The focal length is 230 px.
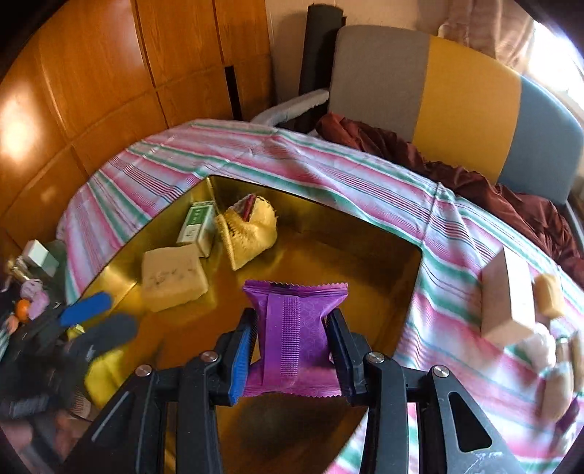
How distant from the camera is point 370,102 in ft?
2.217

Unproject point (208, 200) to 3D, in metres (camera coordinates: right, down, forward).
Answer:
(-0.112, -0.074, 0.286)

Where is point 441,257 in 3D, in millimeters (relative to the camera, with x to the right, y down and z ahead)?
(182, 3, 227)

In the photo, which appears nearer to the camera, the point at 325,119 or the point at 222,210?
the point at 222,210

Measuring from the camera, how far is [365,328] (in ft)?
0.615

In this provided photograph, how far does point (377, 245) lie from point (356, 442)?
0.176 m

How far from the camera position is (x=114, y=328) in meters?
0.093

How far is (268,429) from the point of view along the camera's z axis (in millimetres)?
141

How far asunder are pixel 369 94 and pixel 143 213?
84.2 cm

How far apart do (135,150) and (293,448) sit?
2.638 ft

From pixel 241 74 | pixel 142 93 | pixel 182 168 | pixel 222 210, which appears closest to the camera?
pixel 222 210

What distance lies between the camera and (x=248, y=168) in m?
0.359

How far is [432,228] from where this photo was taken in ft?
0.829

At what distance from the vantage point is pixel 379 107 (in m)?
0.670

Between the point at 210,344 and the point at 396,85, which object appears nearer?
the point at 210,344

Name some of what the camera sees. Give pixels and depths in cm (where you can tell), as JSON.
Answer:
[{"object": "maroon blanket", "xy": [456, 174], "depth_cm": 30.7}, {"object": "striped cloth", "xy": [255, 160], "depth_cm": 37.5}, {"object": "grey-yellow-blue headboard", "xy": [467, 95]}]

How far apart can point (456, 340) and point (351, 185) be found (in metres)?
0.246

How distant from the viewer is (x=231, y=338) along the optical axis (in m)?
0.088
